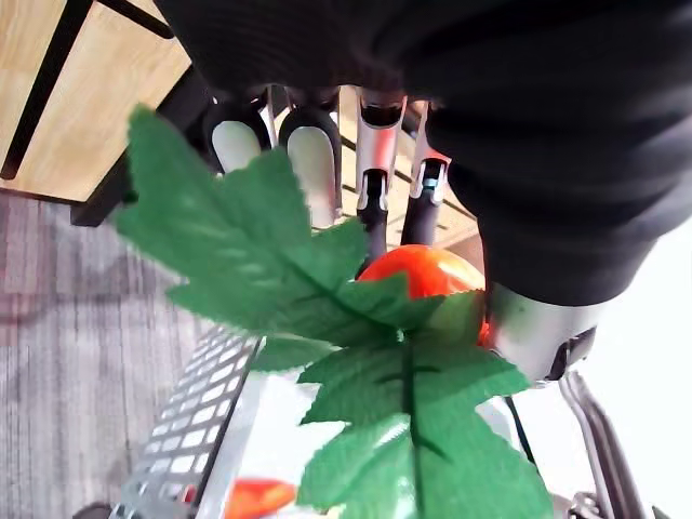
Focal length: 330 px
**Question:** distance from camera to the point at 460,144?
(A) 62 mm
(B) 98 mm
**Answer:** A

**Question:** How far off is the point at 573,330 from whoever took this picture?
(A) 75 mm
(B) 34 mm
**Answer:** A

**Question:** What's the camera depth reading for the point at 486,358?
(A) 318 mm
(B) 160 mm
(C) 81 mm
**Answer:** C

